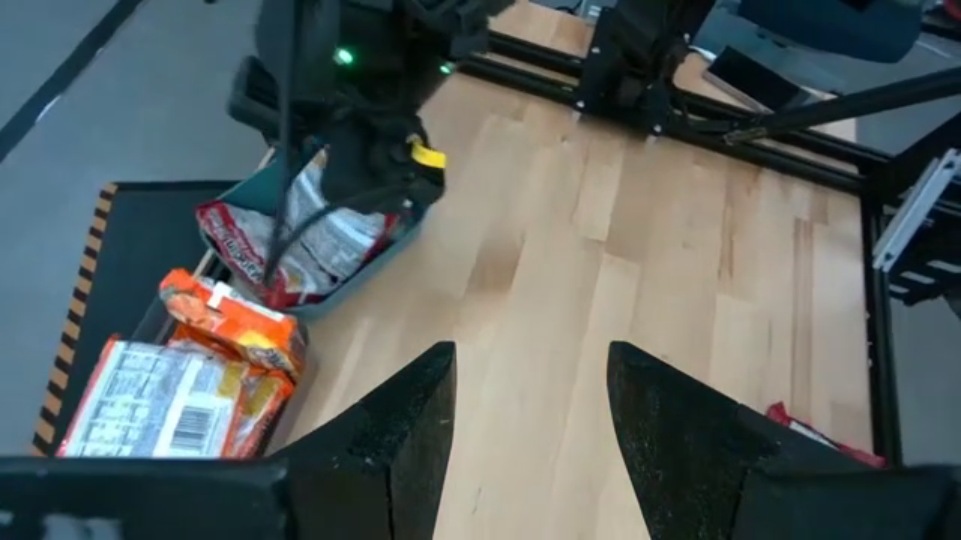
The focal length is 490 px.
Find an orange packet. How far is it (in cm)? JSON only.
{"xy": [231, 323], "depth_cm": 38.6}
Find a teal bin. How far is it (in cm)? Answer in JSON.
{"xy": [251, 195], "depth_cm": 48.9}
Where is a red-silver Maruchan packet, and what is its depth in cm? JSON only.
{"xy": [158, 411], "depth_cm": 35.8}
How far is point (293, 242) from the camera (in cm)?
44.8
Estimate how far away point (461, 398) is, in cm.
49.7
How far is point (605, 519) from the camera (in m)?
0.463
